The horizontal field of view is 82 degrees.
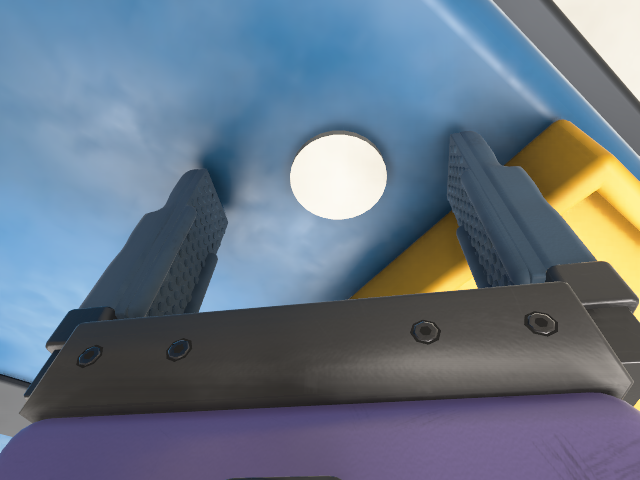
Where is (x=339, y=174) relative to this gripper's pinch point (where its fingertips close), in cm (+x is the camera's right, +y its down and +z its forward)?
(0.5, -0.3, 0.0)

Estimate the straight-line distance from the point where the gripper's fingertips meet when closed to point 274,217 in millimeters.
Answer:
34

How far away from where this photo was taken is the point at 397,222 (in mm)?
171

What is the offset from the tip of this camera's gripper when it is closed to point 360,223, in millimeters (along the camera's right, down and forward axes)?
(15, 16, 21)

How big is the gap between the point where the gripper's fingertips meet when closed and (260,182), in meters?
0.030

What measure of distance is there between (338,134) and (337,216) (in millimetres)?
38

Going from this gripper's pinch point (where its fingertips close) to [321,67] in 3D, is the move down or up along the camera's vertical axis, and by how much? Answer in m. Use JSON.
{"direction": "up", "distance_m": 0.037}

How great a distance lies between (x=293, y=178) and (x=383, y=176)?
0.122 ft

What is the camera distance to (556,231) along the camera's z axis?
0.087 m

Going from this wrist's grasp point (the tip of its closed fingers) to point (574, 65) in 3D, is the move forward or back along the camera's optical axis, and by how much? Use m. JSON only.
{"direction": "forward", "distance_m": 0.021}

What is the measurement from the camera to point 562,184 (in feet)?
0.396

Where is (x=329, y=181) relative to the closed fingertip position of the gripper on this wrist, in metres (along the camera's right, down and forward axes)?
(0.000, -0.001, 0.002)

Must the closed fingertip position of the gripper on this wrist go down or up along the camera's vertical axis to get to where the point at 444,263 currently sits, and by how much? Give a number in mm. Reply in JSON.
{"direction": "down", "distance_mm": 33}

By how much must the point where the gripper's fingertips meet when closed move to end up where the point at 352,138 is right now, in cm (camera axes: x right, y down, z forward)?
(0.9, -1.5, -1.0)

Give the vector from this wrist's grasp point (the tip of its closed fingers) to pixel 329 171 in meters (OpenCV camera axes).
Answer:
(0.000, -0.004, -0.001)

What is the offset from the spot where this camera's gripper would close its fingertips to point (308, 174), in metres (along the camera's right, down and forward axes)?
(-0.008, -0.003, 0.000)

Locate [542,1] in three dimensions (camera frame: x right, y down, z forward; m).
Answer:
(0.095, -0.102, 0.158)

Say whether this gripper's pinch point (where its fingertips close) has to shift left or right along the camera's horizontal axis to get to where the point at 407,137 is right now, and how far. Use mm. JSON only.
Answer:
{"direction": "right", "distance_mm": 31}

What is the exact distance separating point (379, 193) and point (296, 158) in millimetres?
38

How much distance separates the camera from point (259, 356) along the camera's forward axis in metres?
0.062
